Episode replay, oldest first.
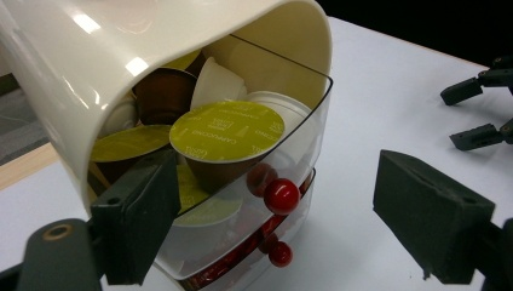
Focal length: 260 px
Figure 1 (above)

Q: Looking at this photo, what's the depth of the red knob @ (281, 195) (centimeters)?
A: 11.6
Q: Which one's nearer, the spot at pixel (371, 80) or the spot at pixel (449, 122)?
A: spot at pixel (449, 122)
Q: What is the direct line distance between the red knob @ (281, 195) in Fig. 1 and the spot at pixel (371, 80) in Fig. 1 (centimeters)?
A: 35.4
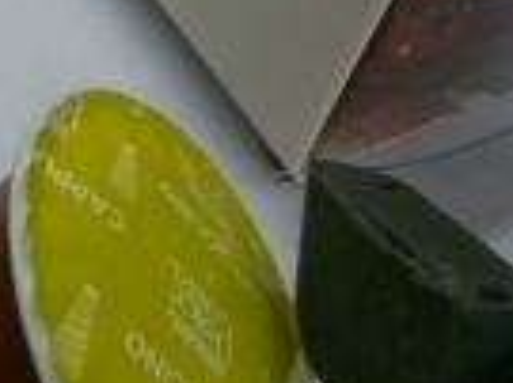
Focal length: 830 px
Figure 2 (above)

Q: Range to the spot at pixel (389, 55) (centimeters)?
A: 17.6
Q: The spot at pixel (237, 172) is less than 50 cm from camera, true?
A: yes
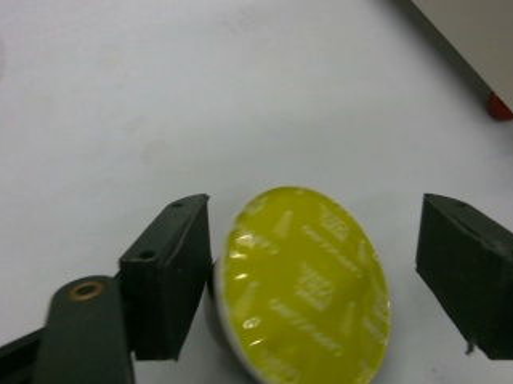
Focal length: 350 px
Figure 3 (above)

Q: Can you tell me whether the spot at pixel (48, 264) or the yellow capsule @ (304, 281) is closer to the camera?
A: yellow capsule @ (304, 281)
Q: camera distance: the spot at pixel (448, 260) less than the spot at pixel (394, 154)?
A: yes
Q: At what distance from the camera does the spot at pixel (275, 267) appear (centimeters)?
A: 7.9
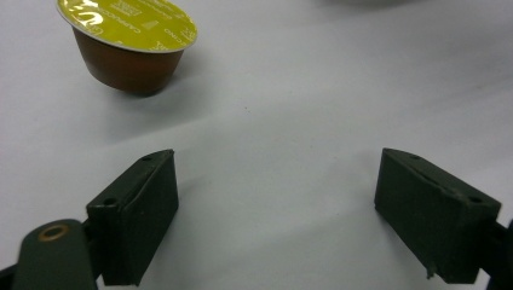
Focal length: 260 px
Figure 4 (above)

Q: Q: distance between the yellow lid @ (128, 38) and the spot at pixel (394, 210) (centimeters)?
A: 11.6
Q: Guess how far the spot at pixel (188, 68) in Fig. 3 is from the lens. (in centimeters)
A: 17.3
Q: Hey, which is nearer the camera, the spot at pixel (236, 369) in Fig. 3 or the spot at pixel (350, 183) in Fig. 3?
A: spot at pixel (236, 369) in Fig. 3
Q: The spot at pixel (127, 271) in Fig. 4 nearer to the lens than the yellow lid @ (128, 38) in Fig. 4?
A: yes
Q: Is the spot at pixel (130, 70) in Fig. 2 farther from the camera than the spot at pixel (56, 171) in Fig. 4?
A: yes
